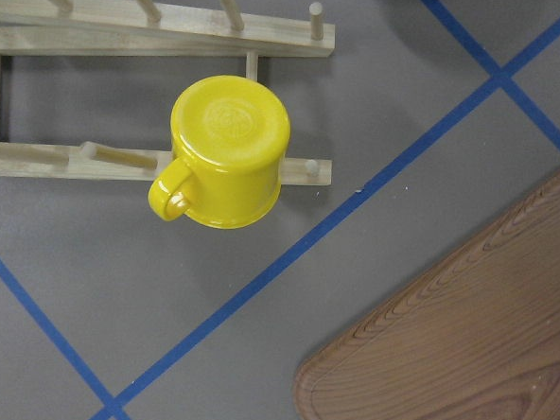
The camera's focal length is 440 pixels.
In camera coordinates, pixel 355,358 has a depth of thirty-three centimetres.
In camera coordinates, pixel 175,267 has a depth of thirty-five centimetres.
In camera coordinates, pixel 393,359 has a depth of thirty-two centimetres.
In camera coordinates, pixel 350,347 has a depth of thirty-three centimetres.
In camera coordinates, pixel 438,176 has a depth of thirty-three centimetres.
